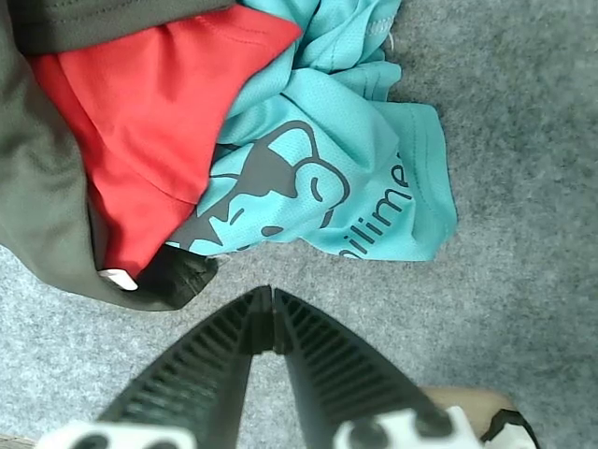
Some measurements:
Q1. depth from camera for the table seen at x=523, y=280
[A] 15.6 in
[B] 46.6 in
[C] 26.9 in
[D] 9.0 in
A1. [D]

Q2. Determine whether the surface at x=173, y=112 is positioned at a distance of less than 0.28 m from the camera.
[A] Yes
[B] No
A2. [A]

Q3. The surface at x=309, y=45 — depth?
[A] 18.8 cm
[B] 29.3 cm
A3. [A]

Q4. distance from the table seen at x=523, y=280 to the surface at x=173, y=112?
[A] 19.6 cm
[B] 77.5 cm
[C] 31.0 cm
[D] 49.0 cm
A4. [A]

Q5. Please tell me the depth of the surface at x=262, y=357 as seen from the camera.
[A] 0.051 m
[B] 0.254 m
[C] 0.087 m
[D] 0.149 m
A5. [B]

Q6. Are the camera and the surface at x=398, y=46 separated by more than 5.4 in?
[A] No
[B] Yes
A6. [B]

